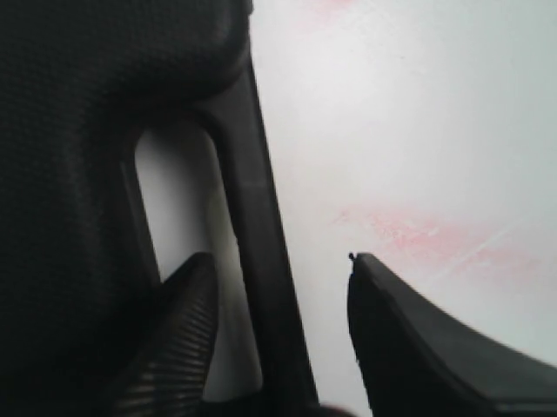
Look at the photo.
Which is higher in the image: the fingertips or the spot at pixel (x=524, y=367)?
the fingertips
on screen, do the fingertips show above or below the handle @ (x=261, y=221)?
below
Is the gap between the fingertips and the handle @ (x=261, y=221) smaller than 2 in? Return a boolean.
true
